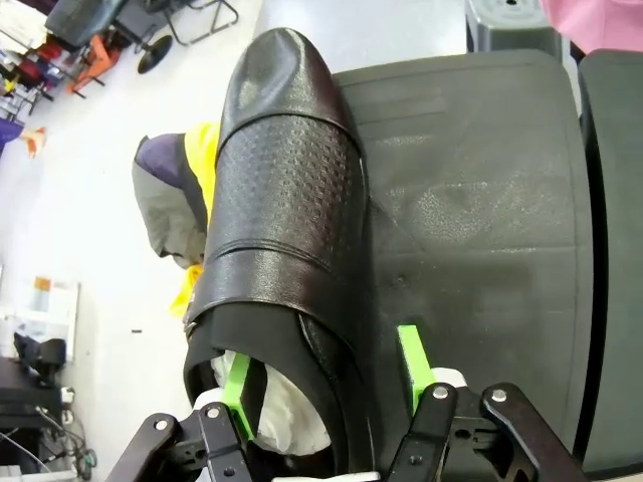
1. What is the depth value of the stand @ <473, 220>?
about 7.0 in
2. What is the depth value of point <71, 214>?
about 85.5 in
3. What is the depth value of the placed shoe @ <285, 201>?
about 5.8 in
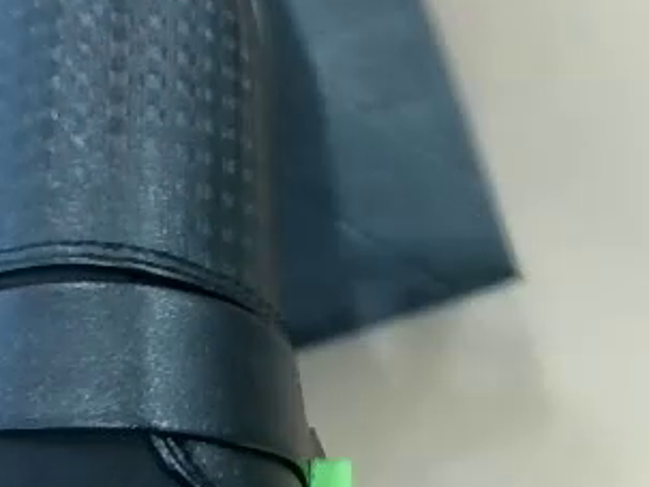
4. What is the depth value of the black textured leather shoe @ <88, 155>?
about 4.4 in
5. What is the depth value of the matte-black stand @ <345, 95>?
about 11.2 in
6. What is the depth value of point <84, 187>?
about 4.4 in
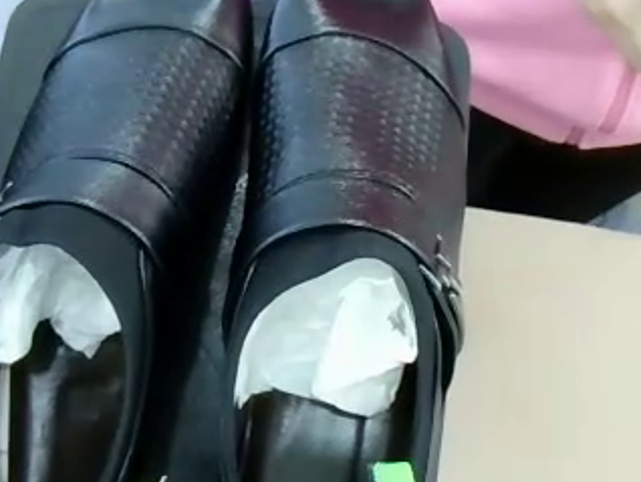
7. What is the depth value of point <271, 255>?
about 8.1 in
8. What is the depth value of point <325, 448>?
about 8.3 in
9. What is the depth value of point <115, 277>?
about 7.9 in
